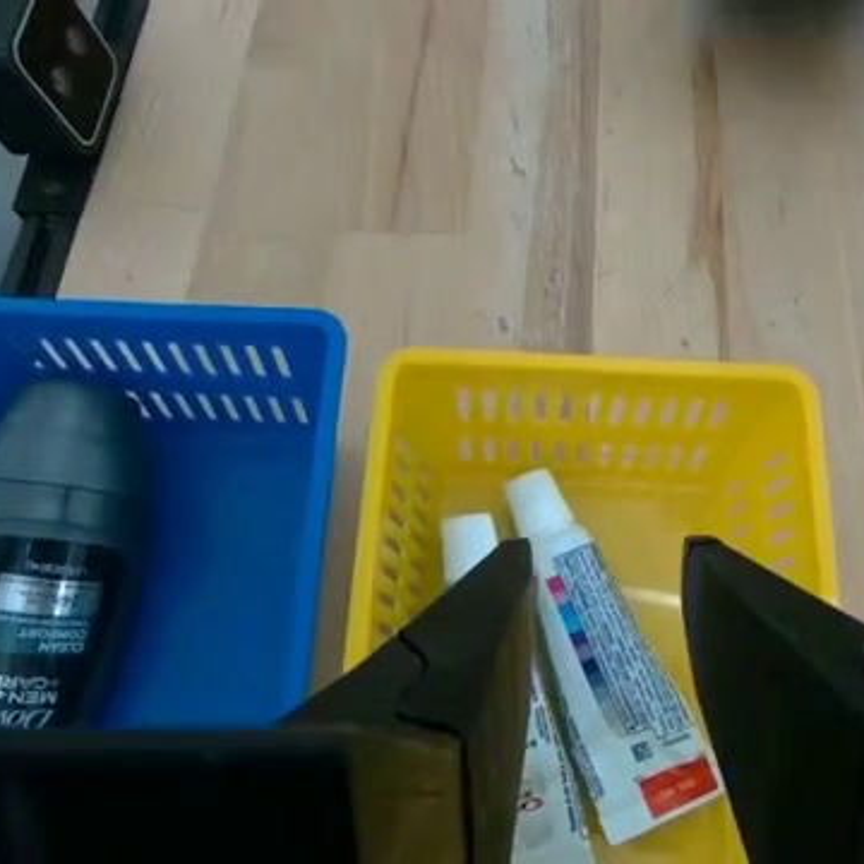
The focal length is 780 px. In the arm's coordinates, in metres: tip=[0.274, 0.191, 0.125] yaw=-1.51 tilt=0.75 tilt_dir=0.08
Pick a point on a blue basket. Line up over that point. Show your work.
Blue basket: pixel (277, 361)
Spot straight below the gripper: (576, 662)
Error right in the picture ≈ -0.082 m
Error up in the picture ≈ 0.076 m
Picture right, in the arm's axes = (cos(yaw), sin(yaw)) = (cos(-1.51), sin(-1.51)) = (0.061, -0.998)
Picture up, in the arm's axes = (-sin(yaw), cos(yaw)) = (0.998, 0.061)
Move = error right × picture right + error up × picture up = -0.082 × (0.061, -0.998) + 0.076 × (0.998, 0.061) = (0.071, 0.086) m
New position = tip + move = (0.274, 0.191) + (0.071, 0.086) = (0.345, 0.277) m
Distance to move = √(0.071² + 0.086²) = 0.112 m
Lined up before moving (within 0.02 m)? 0.112 ≥ 0.02, so no
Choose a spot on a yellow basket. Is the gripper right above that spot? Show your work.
Yellow basket: pixel (778, 445)
Spot straight below the gripper: (576, 662)
Error right in the picture ≈ 0.053 m
Error up in the picture ≈ 0.052 m
Picture right, in the arm's axes = (cos(yaw), sin(yaw)) = (cos(-1.51), sin(-1.51)) = (0.061, -0.998)
Picture up, in the arm's axes = (-sin(yaw), cos(yaw)) = (0.998, 0.061)
Move = error right × picture right + error up × picture up = 0.053 × (0.061, -0.998) + 0.052 × (0.998, 0.061) = (0.055, -0.050) m
New position = tip + move = (0.274, 0.191) + (0.055, -0.050) = (0.329, 0.141) m
Distance to move = √(0.055² + (-0.050)²) = 0.074 m
Lined up (within 0.02 m)? 0.074 ≥ 0.02, so no
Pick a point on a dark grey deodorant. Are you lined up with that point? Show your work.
Dark grey deodorant: pixel (44, 565)
Spot straight below the gripper: (576, 662)
Error right in the picture ≈ -0.133 m
Error up in the picture ≈ 0.020 m
Picture right, in the arm's axes = (cos(yaw), sin(yaw)) = (cos(-1.51), sin(-1.51)) = (0.061, -0.998)
Picture up, in the arm's axes = (-sin(yaw), cos(yaw)) = (0.998, 0.061)
Move = error right × picture right + error up × picture up = -0.133 × (0.061, -0.998) + 0.020 × (0.998, 0.061) = (0.012, 0.134) m
New position = tip + move = (0.274, 0.191) + (0.012, 0.134) = (0.286, 0.325) m
Distance to move = √(0.012² + 0.134²) = 0.135 m
Lined up (within 0.02 m)? 0.135 ≥ 0.02, so no
